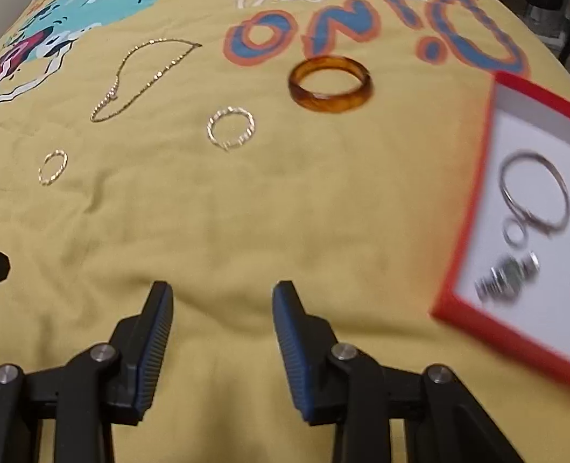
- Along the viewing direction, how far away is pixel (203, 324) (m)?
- 0.19 m
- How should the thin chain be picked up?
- Pinch it gently and lift slowly to avoid tangling.
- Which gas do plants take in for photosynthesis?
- Carbon dioxide
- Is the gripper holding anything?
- No, the gripper's jaws are open and empty.
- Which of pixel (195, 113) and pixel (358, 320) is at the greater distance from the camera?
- pixel (195, 113)
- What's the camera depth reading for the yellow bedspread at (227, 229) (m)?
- 0.21 m
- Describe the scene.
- A black two-fingered gripper is open above a yellow cloth with printed designs. A chain, two small beaded-looking loops and an amber-brown ring-shaped band lie on the cloth. On the right, a red-edged tray with a white inside holds a few silvery items.
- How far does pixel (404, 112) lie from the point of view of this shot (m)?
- 0.24 m
